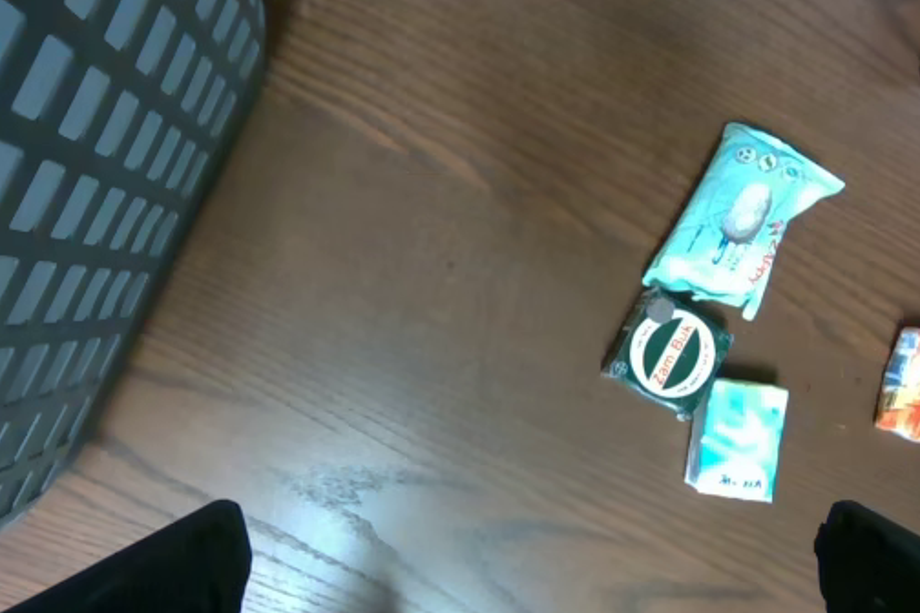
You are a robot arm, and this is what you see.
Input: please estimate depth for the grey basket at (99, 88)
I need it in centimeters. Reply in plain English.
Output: The grey basket at (99, 88) lies at roughly 21.3 centimeters from the camera.
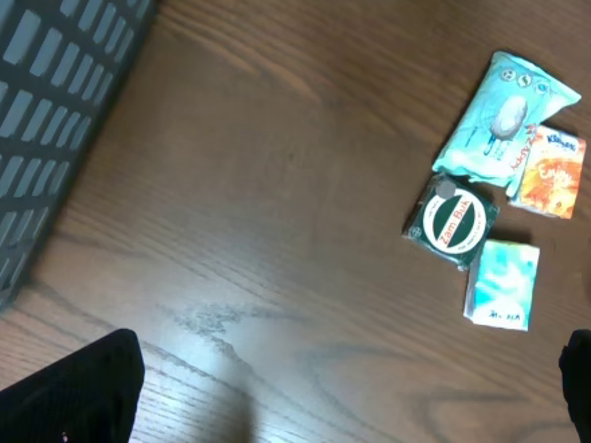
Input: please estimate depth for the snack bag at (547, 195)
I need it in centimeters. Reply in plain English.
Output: The snack bag at (547, 195) lies at roughly 38.1 centimeters from the camera.
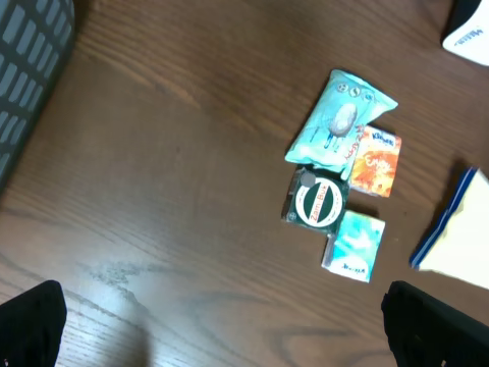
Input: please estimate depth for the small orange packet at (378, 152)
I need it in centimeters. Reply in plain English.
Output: The small orange packet at (378, 152) lies at roughly 38.0 centimeters from the camera.
